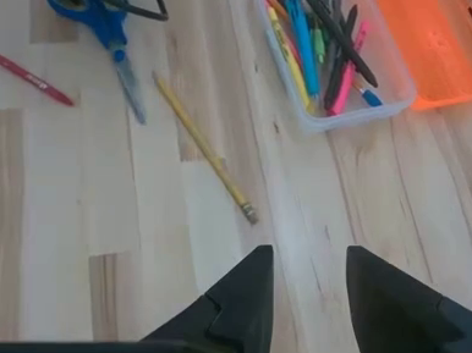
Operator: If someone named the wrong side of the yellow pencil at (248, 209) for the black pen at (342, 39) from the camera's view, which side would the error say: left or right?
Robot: left
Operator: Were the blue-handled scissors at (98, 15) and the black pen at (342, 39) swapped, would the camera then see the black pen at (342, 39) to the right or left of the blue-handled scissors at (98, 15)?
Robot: left
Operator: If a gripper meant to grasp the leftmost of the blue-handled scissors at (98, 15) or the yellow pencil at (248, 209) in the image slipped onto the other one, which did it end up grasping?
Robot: the yellow pencil
